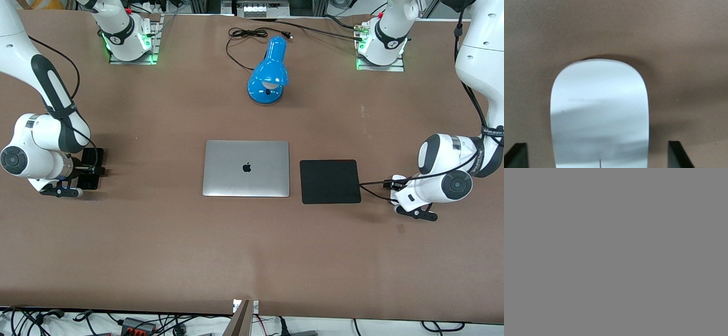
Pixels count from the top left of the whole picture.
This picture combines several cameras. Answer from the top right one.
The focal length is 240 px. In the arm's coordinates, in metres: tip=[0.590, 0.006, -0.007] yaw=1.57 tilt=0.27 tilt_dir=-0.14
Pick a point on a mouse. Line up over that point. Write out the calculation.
Mouse: at (599, 128)
Going straight down, the gripper lands at: (598, 146)
Error right in the picture ≈ 0.003 m
Error up in the picture ≈ 0.026 m
Picture right, in the arm's axes = (cos(yaw), sin(yaw)) = (cos(1.57), sin(1.57)) = (0.001, 1.000)
Picture up, in the arm's axes = (-sin(yaw), cos(yaw)) = (-1.000, 0.001)
Move = error right × picture right + error up × picture up = 0.003 × (0.001, 1.000) + 0.026 × (-1.000, 0.001) = (-0.026, 0.003) m
Goal = tip + move = (0.590, 0.006) + (-0.026, 0.003) = (0.564, 0.009) m
Length of the move = √((-0.026)² + 0.003²) = 0.026 m
Lined up to begin with (within 0.02 m)? 0.026 ≥ 0.02, so no
